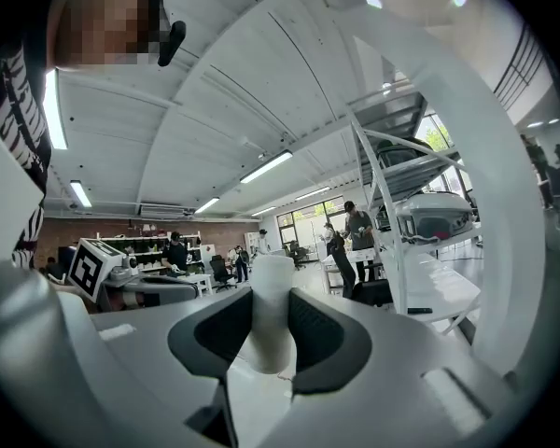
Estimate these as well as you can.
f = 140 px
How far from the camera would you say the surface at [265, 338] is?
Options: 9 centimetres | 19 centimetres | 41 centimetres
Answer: 9 centimetres
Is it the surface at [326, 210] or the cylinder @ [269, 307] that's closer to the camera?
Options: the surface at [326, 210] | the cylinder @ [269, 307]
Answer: the cylinder @ [269, 307]
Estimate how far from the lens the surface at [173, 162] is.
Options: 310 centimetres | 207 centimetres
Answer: 207 centimetres
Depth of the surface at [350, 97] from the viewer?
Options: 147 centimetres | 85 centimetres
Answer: 147 centimetres
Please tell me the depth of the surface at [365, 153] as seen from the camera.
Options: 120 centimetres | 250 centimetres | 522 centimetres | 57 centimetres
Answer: 120 centimetres
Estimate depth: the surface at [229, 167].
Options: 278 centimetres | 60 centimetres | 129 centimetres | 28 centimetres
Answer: 278 centimetres
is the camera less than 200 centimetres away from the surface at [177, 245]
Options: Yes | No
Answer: No
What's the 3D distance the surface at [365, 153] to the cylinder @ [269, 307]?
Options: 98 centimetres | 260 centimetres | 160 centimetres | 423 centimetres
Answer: 160 centimetres
